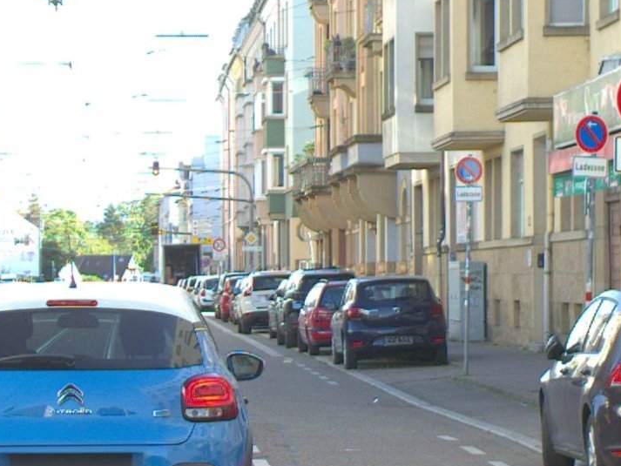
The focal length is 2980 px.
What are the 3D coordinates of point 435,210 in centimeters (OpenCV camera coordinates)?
(326, -58, 7767)

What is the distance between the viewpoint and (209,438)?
43.7ft

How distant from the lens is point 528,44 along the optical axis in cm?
5037

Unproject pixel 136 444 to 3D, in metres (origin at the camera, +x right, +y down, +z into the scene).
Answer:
(-0.77, 0.93, 13.23)

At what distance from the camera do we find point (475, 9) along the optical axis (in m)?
59.9

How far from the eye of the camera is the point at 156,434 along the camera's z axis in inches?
522

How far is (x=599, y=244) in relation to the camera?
49.4 meters

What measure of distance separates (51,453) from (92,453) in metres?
0.18

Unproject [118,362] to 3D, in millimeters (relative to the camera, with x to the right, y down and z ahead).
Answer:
(-860, 577, 13327)

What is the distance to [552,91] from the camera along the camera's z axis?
48032mm

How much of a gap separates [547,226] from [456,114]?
12467 millimetres

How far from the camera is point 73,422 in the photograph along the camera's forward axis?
13231mm

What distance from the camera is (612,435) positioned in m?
20.8

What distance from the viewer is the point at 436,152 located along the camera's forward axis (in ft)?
228
